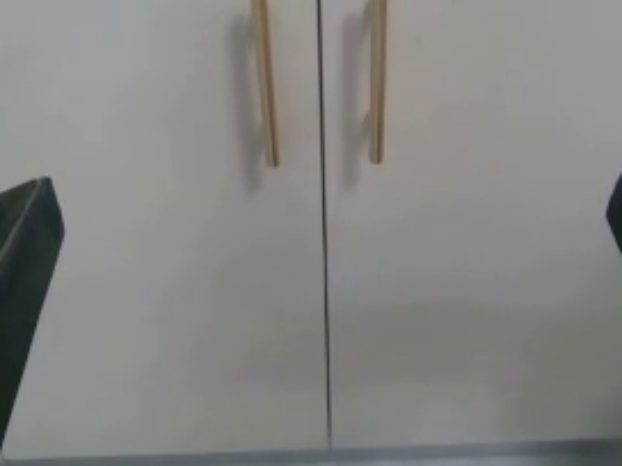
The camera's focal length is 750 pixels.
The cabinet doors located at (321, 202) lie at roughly 25.9 in from the camera.
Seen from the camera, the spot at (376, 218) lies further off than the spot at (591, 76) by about 3.5 in.
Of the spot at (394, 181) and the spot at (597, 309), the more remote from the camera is the spot at (597, 309).
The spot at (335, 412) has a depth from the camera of 34.4 in.
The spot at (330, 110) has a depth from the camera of 23.4 in.
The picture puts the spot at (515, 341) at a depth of 31.4 in.
